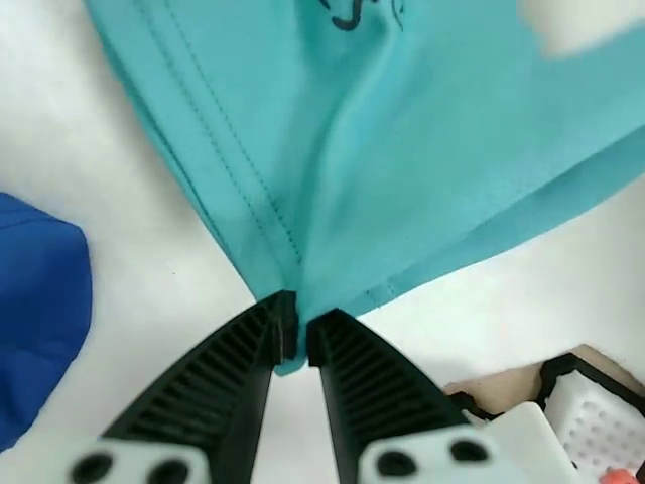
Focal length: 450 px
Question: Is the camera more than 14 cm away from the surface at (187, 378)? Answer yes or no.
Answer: no

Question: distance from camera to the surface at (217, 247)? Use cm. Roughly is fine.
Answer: 18 cm

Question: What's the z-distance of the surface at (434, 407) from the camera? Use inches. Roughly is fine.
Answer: 3 in

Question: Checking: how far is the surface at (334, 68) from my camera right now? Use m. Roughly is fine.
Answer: 0.15 m

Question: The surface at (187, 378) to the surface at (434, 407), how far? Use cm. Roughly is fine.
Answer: 5 cm

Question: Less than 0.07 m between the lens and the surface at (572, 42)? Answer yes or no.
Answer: no

